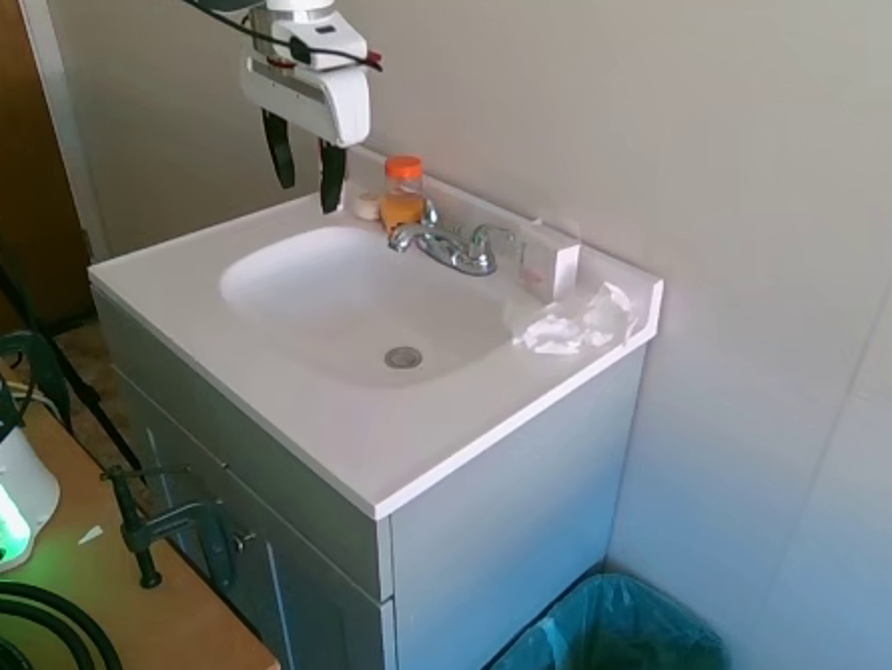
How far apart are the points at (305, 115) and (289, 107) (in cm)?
3.0
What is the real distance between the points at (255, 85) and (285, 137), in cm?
6.5
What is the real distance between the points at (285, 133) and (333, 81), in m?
0.164
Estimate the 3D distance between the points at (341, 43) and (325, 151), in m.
0.119
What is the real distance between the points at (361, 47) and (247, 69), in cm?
17.4
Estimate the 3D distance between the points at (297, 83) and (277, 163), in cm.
13.0
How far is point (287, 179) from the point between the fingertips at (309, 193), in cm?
4.1
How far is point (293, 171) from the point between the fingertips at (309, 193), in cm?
4.3
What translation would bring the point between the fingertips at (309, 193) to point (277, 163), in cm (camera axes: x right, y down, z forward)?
-3.9, -3.6, 0.2
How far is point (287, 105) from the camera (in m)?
0.861
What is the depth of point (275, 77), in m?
0.861
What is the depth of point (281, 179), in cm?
95.0
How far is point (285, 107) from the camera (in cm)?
86.5
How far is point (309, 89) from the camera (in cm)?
82.4
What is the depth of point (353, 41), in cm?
79.1
